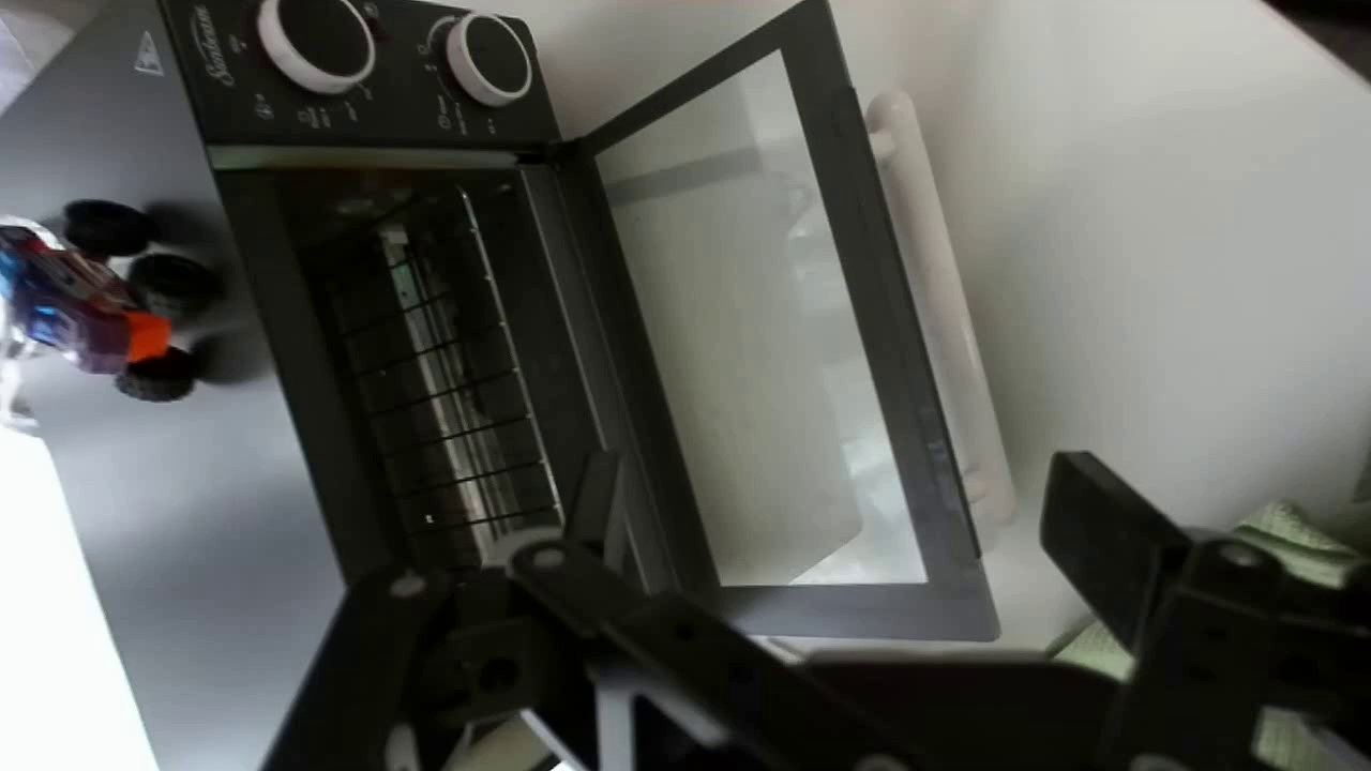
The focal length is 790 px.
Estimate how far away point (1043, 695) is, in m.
0.090
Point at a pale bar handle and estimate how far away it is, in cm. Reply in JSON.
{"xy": [943, 300], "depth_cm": 35.0}
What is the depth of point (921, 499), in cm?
34.2
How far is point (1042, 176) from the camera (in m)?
0.357
